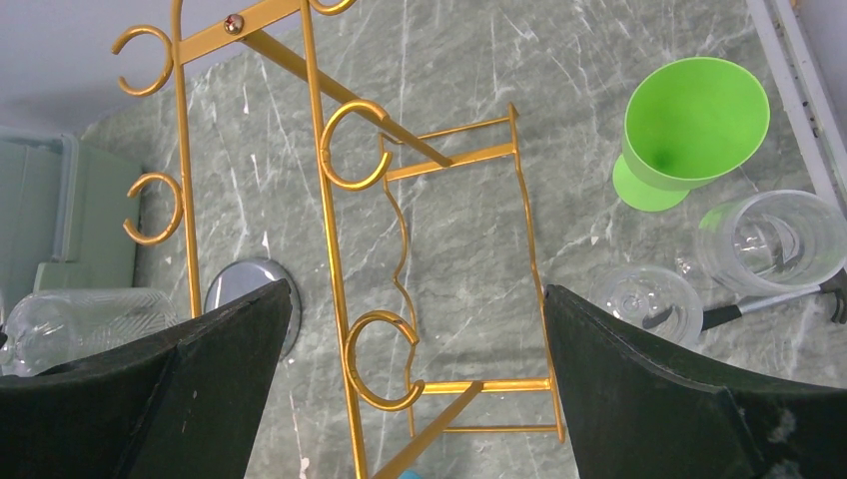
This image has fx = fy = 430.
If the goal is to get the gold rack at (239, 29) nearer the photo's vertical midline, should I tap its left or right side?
left

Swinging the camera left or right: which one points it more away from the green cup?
left

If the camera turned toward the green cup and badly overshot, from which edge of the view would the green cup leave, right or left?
left

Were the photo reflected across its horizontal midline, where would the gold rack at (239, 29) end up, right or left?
left

